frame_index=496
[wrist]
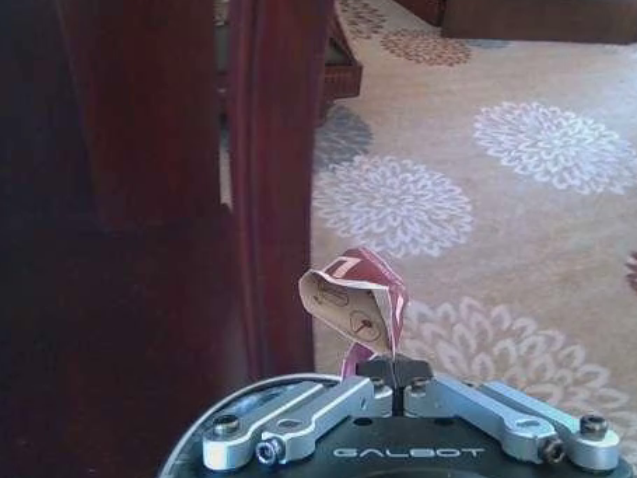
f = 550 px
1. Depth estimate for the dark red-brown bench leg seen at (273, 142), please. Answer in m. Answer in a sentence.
In camera coordinates, the dark red-brown bench leg seen at (273, 142) has a depth of 0.443 metres.
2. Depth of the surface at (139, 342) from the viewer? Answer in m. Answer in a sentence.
From the lens, the surface at (139, 342) is about 0.706 metres away.
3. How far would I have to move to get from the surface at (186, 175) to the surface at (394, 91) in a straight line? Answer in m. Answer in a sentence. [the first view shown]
The surface at (186, 175) and the surface at (394, 91) sit about 0.828 metres from each other.
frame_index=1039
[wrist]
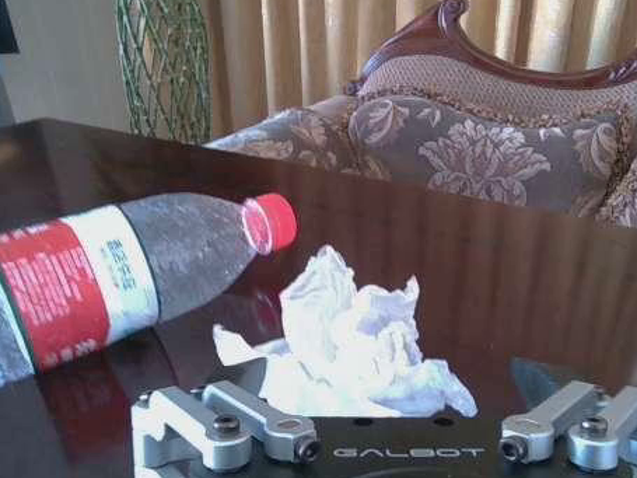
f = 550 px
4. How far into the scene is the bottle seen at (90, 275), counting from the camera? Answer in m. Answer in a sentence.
The distance between the lens and the bottle seen at (90, 275) is 0.245 metres.
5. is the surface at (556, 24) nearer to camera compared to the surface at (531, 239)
no
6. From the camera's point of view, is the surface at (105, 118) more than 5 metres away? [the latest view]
no
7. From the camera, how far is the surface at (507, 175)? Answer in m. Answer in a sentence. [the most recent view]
The surface at (507, 175) lies at roughly 1.286 metres from the camera.
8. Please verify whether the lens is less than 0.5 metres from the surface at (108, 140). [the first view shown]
no
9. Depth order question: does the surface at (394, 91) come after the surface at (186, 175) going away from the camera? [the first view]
yes
